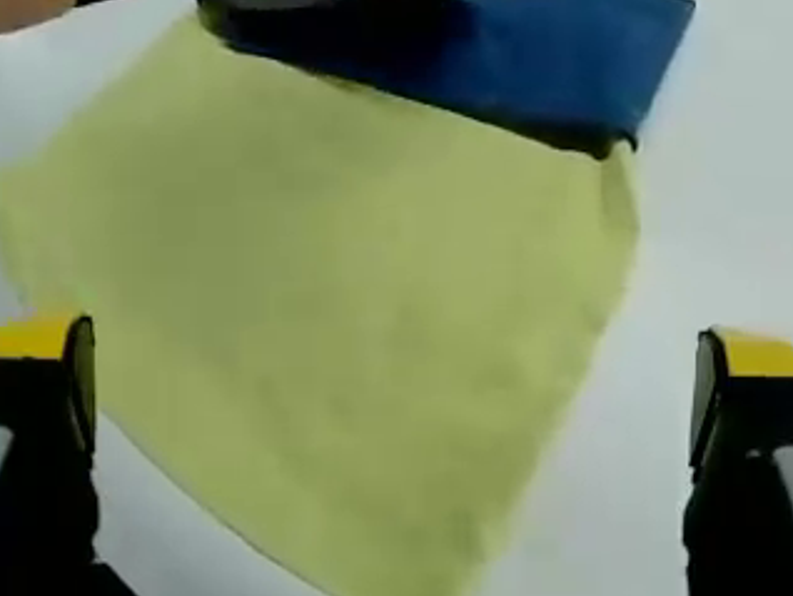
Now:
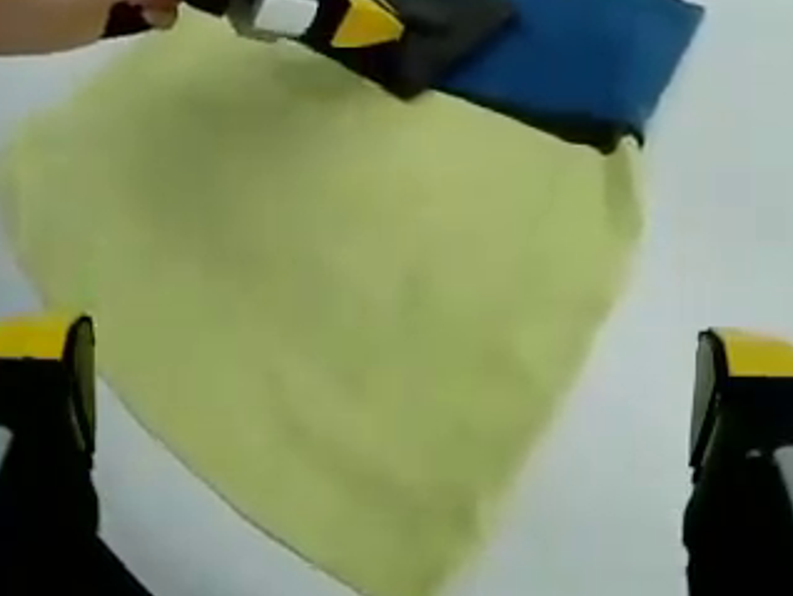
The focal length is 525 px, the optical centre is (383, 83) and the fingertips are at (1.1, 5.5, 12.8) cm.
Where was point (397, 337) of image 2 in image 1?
[393, 356]
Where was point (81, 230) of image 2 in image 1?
[75, 259]
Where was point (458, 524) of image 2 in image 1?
[460, 545]
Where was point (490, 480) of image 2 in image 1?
[492, 500]
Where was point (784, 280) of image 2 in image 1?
[786, 276]
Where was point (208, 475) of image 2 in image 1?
[206, 500]
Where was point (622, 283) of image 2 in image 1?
[619, 289]
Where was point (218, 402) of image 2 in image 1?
[214, 428]
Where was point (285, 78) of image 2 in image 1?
[276, 99]
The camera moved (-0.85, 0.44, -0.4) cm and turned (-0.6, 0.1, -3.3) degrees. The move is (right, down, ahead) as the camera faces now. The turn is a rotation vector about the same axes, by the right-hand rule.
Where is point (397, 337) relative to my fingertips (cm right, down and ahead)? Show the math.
Match in image 1: (393, 356)
Lens distortion: too large to triangulate
Estimated depth ~ 19.6 cm
Right of the camera ~ 0.6 cm
Down from the camera ~ 10.4 cm
Offset = (right, down, depth) - fingertips = (0.6, 10.4, 19.6) - (1.1, 5.5, 12.8) = (-0.5, 4.9, 6.8) cm
Between the fingers? no
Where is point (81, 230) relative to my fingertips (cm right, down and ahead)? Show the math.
Match in image 1: (75, 259)
Lens distortion: too large to triangulate
Estimated depth ~ 24.8 cm
Right of the camera ~ -16.8 cm
Down from the camera ~ 8.1 cm
Offset = (right, down, depth) - fingertips = (-16.8, 8.1, 24.8) - (1.1, 5.5, 12.8) = (-17.9, 2.6, 12.0) cm
Between the fingers? no
